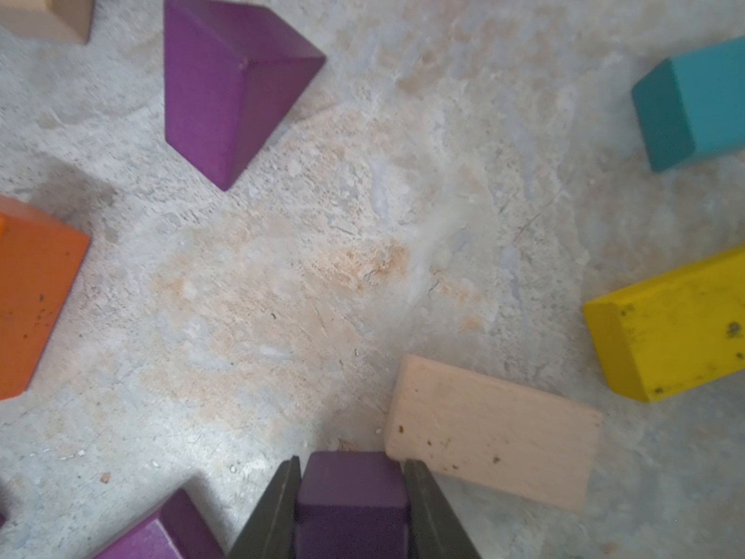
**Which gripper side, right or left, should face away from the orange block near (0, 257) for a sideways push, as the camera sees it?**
right

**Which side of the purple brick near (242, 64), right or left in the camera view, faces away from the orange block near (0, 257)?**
right

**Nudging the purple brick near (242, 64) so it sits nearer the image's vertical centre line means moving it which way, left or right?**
right

